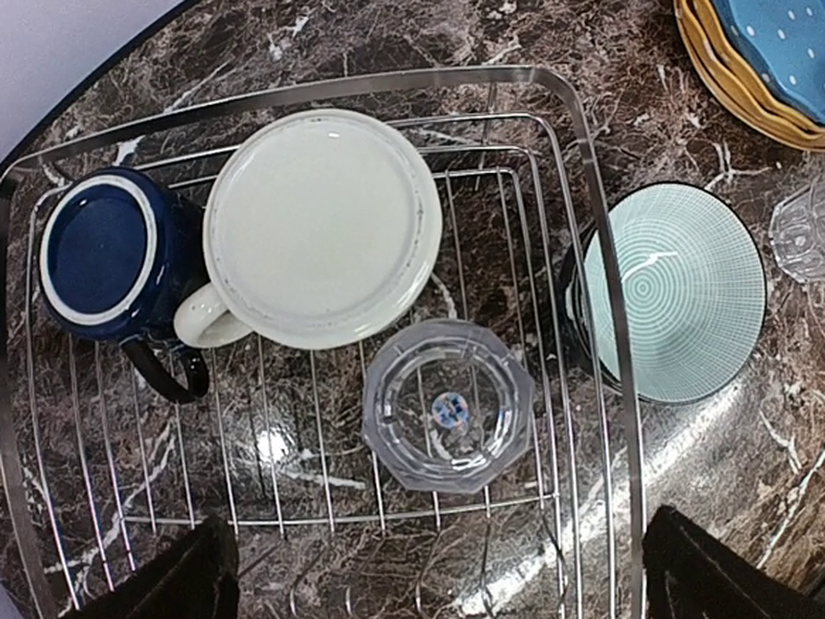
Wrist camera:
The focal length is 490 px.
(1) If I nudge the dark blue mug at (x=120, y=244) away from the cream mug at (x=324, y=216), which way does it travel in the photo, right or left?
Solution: left
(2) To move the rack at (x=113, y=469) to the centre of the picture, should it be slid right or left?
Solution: right
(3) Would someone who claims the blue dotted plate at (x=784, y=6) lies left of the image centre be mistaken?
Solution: yes
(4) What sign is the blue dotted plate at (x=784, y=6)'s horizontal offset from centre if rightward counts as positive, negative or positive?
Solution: positive
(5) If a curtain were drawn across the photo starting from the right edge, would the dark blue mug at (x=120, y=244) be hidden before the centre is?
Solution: no
